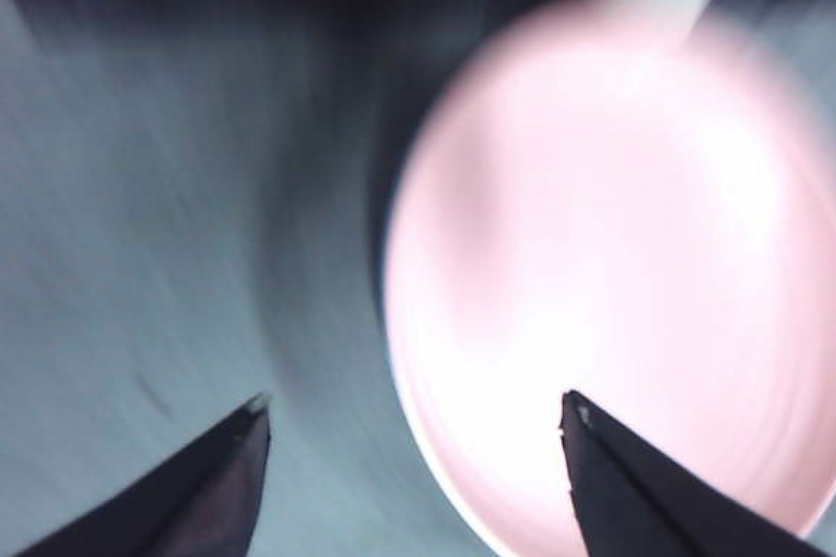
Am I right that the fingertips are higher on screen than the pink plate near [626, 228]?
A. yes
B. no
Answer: B
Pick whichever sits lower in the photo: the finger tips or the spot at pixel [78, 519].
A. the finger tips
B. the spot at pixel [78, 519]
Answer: B
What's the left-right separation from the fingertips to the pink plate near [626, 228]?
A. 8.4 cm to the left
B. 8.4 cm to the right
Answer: B
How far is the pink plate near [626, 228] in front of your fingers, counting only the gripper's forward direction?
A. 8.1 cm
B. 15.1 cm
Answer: B
